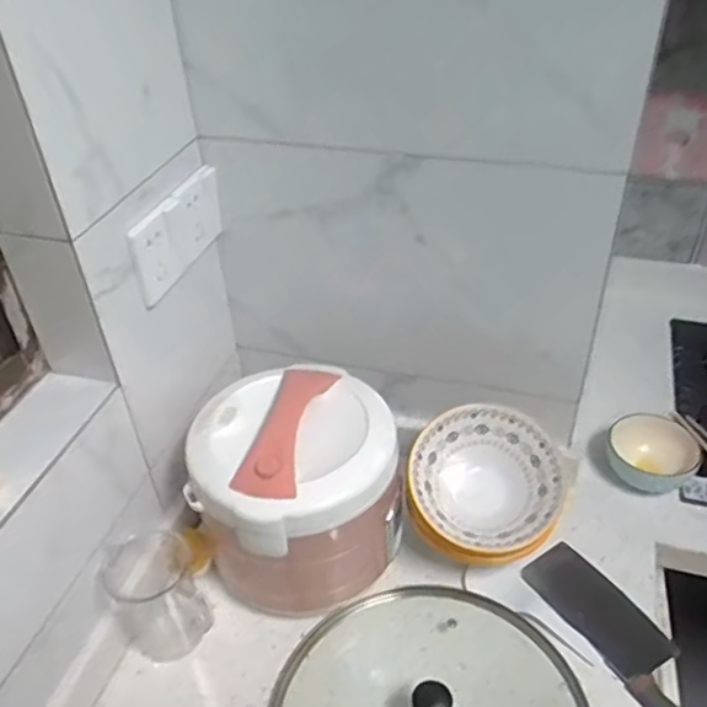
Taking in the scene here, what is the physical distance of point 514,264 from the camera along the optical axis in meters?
0.793

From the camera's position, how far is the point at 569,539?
2.953ft

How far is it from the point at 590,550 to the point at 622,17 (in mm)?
605

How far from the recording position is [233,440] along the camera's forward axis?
748 mm

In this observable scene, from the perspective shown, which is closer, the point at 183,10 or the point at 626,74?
the point at 626,74

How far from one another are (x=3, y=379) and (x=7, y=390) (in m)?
0.012

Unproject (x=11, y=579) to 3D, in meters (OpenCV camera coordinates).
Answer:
(-0.377, 0.250, 0.779)

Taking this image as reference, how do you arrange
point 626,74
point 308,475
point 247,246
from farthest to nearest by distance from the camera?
point 247,246, point 308,475, point 626,74

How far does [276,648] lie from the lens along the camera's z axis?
789 millimetres

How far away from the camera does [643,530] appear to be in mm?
885

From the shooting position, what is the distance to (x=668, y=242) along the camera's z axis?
122.4cm

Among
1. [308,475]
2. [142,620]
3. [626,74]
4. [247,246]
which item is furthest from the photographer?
[247,246]

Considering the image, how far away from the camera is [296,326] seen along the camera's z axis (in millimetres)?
953

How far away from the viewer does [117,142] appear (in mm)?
669

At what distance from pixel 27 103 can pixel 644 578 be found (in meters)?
0.822

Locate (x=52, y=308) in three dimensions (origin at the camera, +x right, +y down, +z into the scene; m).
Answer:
(-0.297, -0.045, 0.704)

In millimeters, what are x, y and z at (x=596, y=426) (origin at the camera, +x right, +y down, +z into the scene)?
(377, 113, 1088)

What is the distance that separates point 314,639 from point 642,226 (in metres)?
0.865

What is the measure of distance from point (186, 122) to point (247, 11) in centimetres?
13.3

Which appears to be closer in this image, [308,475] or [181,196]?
[308,475]

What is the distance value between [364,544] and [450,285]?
316 mm

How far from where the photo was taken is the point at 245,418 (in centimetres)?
77.2
